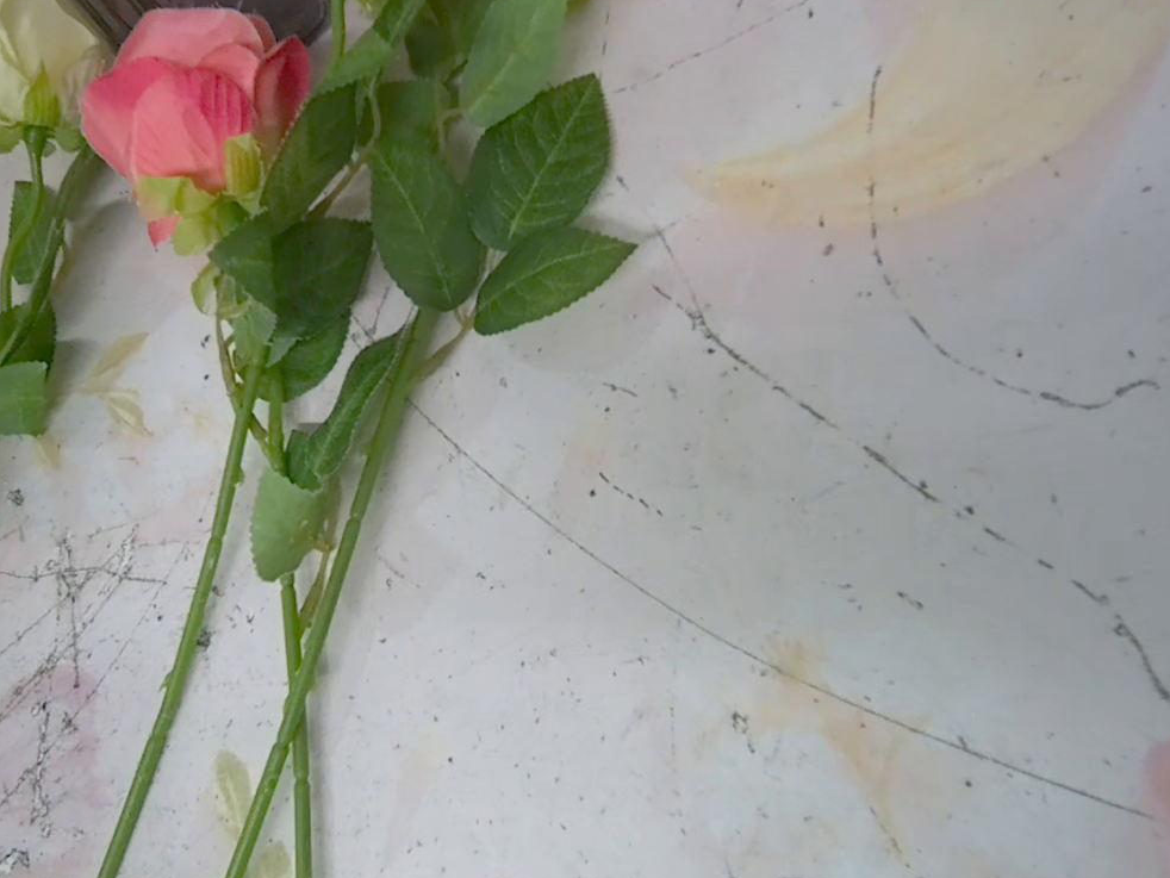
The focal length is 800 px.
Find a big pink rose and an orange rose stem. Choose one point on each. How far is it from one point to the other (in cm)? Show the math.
Big pink rose: pixel (188, 113), depth ≈ 25.7 cm
Orange rose stem: pixel (244, 406), depth ≈ 26.4 cm
Difference in the image plane ≈ 8.8 cm
Depth difference = 26.4 - 25.7 = 0.7 cm
Straight-line distance = √(difference in the image plane² + depth difference²) = √(8.8² + 0.7²) = 8.8 cm
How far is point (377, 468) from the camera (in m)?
0.250
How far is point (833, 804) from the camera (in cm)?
19.7
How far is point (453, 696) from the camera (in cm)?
24.0
